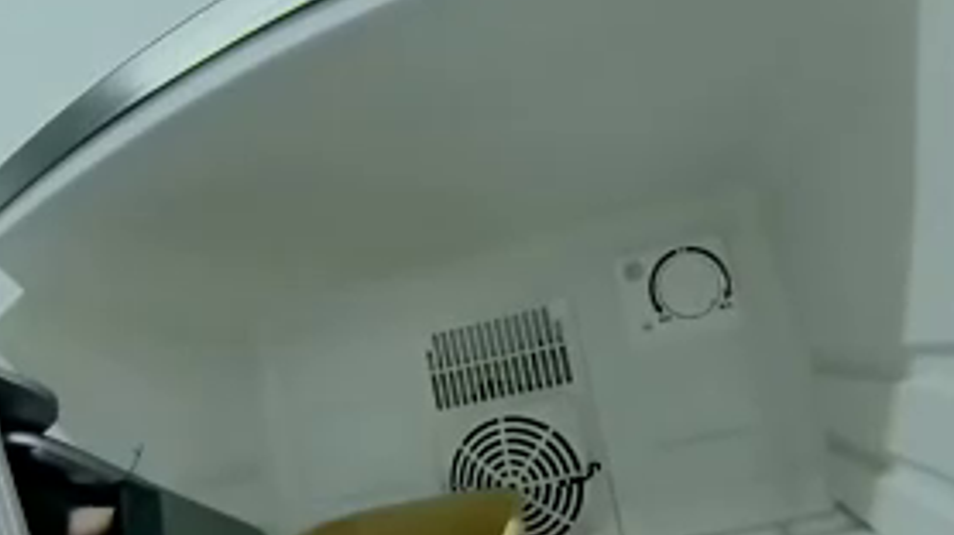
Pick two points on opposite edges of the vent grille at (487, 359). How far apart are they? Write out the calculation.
Real span ≈ 9.0 cm
Endpoints: (431, 372), (565, 343)
Span in pixels = √((565 - 431)² + (372 - 343)²) = 137 px
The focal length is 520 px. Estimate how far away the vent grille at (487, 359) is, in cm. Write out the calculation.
Depth = focal length · real span / span in pixels = 520 · 9.0 / 137 = 34.2 cm
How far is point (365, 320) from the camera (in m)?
0.349
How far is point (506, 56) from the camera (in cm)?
13.0
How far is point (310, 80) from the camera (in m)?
0.124
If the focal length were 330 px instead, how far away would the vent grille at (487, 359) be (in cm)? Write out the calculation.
Depth = focal length · real span / span in pixels = 330 · 9.0 / 137 = 21.7 cm
